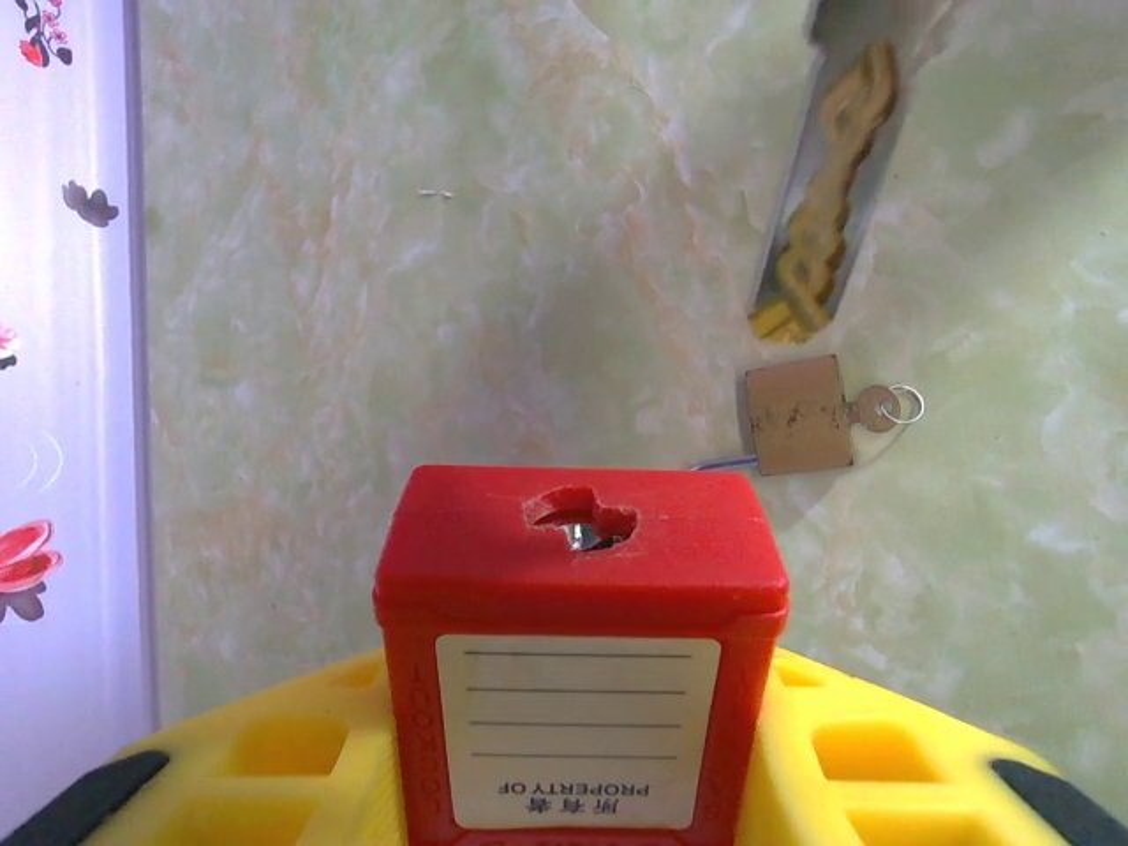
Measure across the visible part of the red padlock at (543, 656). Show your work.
Actual size ≈ 3.6 cm
Edges: (386, 656), (769, 656)
Size in the image = 769 - 386 = 383 px
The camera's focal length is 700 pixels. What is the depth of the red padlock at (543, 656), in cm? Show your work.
Depth = focal length * actual size / size in the image = 700 * 3.6 / 383 = 6.6 cm
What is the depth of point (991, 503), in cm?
27.6
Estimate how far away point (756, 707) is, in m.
0.067
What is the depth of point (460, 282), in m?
0.407
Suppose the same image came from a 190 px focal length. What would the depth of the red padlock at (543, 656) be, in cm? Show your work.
Depth = focal length * actual size / size in the image = 190 * 3.6 / 383 = 1.8 cm
